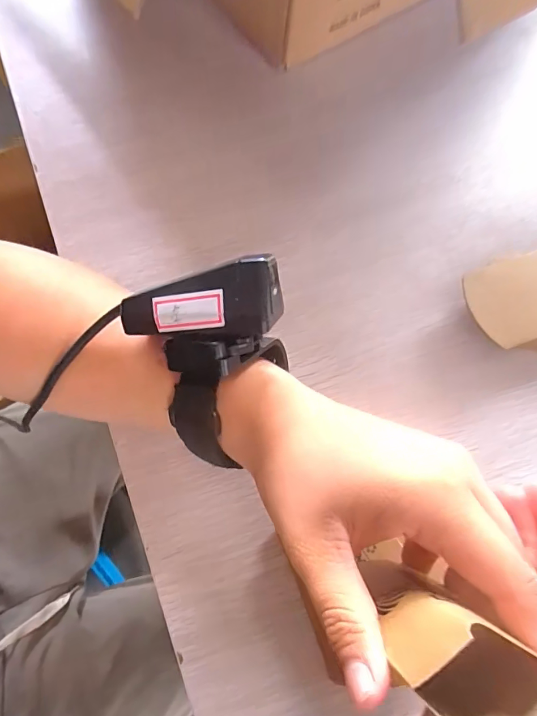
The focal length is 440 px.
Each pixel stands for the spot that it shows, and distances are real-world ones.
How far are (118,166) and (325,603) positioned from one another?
354mm

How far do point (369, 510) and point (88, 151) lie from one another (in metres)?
0.348

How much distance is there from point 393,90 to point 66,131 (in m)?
0.269

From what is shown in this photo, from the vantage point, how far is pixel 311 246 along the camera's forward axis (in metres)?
0.341

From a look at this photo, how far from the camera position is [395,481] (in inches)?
6.26

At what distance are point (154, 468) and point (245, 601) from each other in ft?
0.326

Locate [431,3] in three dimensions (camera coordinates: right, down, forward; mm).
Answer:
(141, -305, 460)

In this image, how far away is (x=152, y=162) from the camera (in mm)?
379

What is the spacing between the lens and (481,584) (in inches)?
5.73

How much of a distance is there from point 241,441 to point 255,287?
0.229 feet

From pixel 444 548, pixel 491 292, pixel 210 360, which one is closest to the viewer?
pixel 444 548

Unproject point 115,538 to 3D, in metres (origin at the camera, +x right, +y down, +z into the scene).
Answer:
(-0.329, 0.389, 0.855)

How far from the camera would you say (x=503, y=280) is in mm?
323

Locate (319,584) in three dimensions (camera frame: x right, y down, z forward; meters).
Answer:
(0.020, 0.088, 0.157)

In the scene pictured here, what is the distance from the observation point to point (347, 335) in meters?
0.319

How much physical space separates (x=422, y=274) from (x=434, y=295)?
0.059 ft

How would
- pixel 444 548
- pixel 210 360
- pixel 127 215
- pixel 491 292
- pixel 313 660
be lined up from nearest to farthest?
pixel 444 548, pixel 210 360, pixel 313 660, pixel 491 292, pixel 127 215

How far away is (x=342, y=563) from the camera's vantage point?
16.0 cm

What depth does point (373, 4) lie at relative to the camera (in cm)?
41.8

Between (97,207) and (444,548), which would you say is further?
(97,207)

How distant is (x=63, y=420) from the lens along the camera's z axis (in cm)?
44.9

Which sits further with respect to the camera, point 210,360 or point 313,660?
point 313,660

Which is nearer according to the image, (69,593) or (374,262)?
(374,262)
